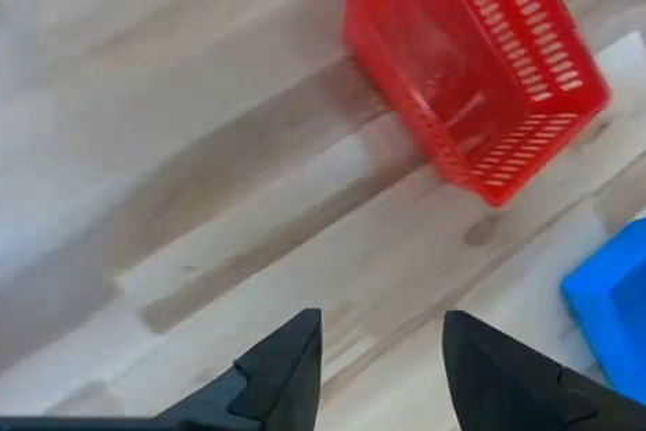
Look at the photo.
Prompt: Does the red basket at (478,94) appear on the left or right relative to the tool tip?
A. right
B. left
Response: A

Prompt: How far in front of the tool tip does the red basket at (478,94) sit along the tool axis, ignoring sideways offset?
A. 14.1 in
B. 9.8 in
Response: B

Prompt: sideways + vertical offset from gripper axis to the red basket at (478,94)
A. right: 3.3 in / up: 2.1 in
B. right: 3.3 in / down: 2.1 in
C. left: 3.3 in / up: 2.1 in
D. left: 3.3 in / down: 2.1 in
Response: A

